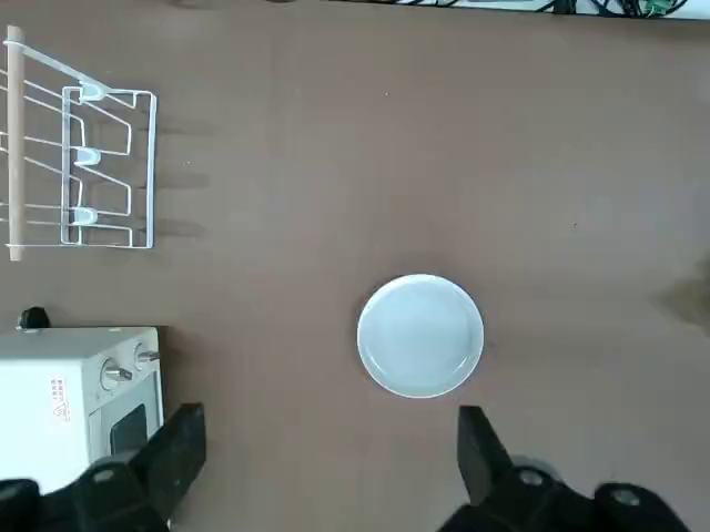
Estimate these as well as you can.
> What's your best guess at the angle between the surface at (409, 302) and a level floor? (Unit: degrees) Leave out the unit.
3
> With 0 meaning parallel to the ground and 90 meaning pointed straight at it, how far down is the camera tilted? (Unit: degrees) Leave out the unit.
86
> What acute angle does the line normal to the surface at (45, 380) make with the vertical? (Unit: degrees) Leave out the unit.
0
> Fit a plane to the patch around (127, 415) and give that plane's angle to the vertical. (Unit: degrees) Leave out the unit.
4
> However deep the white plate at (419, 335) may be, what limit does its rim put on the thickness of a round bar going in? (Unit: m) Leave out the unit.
0.17
